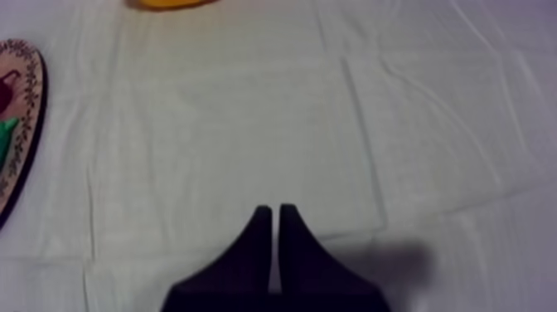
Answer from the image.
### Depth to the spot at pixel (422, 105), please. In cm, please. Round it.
I'd say 28 cm.

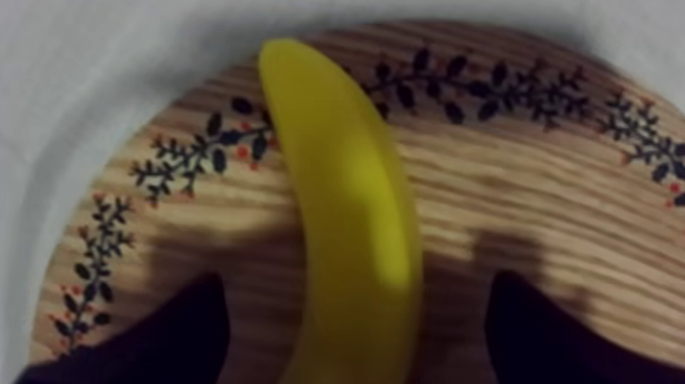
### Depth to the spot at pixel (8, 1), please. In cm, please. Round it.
I'd say 17 cm.

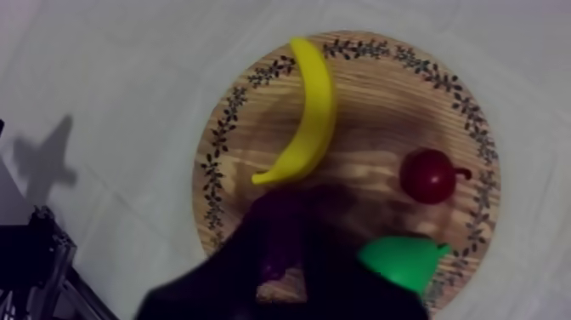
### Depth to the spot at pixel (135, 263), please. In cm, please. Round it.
I'd say 35 cm.

